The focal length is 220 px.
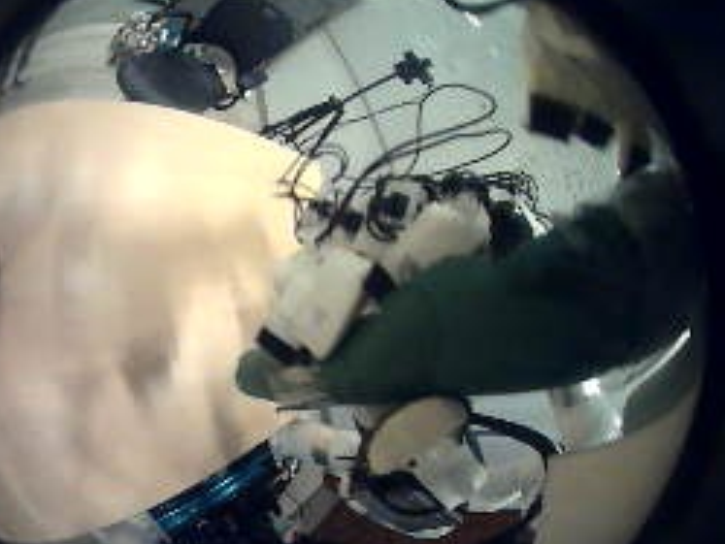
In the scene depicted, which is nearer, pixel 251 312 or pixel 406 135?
pixel 251 312

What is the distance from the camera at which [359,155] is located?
127.8 centimetres

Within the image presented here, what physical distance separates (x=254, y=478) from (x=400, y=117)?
1.677 m

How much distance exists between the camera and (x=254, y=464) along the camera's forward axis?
0.339m

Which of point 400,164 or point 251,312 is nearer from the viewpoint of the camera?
point 251,312

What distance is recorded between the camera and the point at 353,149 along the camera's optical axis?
1.284 m

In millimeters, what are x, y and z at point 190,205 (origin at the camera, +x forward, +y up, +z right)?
(326, 142, -313)

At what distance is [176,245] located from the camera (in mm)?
288

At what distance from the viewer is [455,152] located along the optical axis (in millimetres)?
1044

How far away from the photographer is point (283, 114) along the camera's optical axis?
58.56 inches

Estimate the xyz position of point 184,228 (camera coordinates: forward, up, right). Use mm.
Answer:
(309, 92, -311)

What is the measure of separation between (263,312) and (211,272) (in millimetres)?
145

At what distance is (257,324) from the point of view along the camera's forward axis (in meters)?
0.410

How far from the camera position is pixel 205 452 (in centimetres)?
22.6

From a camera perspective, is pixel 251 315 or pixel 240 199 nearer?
pixel 251 315

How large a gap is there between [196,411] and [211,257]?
0.941 ft

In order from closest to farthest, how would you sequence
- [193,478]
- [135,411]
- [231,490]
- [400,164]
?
[135,411] < [193,478] < [231,490] < [400,164]

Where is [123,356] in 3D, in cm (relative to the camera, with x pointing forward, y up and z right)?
(17.0, -10.9, -32.9)

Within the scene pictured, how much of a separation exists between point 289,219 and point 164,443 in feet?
1.936

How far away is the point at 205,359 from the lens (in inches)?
11.32

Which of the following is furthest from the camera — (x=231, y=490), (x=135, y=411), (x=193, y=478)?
(x=231, y=490)

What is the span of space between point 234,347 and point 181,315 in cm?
11.9

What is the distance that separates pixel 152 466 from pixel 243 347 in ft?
0.911
